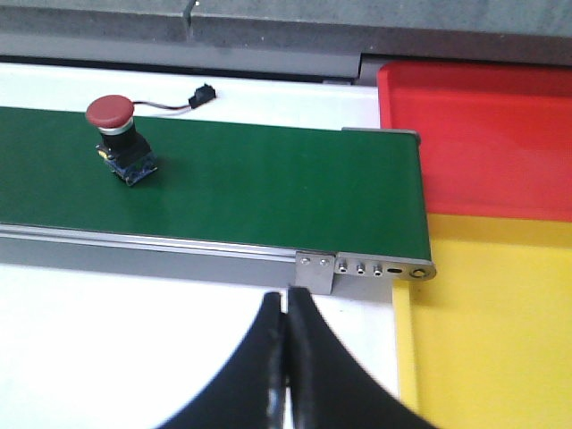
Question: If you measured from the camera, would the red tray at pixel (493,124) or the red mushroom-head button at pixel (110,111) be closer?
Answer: The red mushroom-head button is closer.

